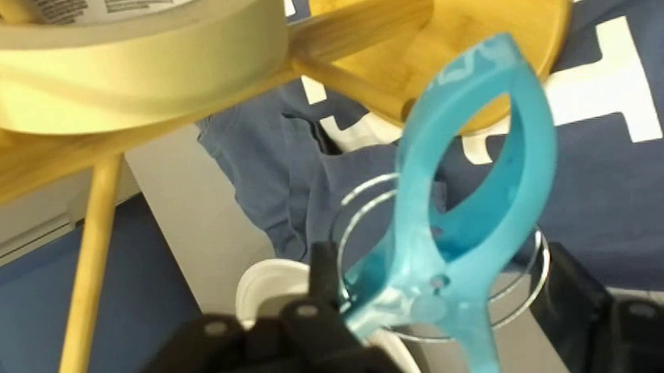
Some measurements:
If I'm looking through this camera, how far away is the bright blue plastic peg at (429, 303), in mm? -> 152
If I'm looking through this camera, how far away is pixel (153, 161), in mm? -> 593
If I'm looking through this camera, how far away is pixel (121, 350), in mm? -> 943
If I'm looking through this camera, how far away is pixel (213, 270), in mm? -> 610
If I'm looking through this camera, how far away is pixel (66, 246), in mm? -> 1033
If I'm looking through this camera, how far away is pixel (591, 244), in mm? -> 332
